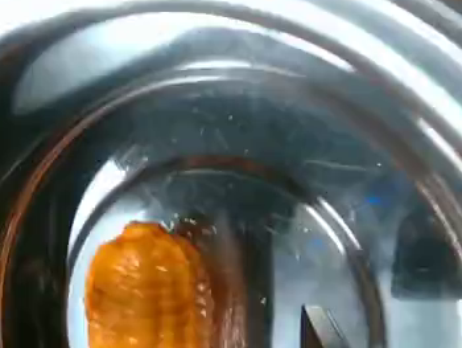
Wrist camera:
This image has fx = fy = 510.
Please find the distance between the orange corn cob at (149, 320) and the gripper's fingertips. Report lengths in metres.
0.015 m away.
